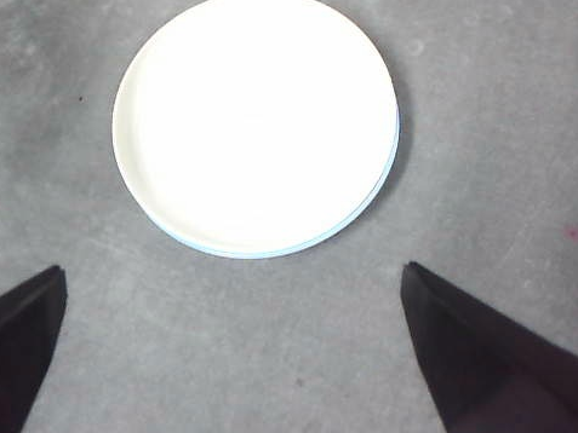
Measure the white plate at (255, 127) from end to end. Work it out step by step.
True span ≈ 20.2 cm
Edge pixels: (125, 180), (386, 69)
Span in pixels = sqrt((386 - 125)^2 + (180 - 69)^2) = 284 px
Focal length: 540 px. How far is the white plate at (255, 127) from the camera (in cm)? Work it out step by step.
Distance from the camera = focal length * true span / span in pixels = 540 * 20.2 / 284 = 38.4 cm
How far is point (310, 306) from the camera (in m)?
0.353
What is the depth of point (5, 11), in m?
0.522
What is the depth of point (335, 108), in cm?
40.7
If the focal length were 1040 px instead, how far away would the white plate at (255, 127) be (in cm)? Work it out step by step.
Distance from the camera = focal length * true span / span in pixels = 1040 * 20.2 / 284 = 74.0 cm
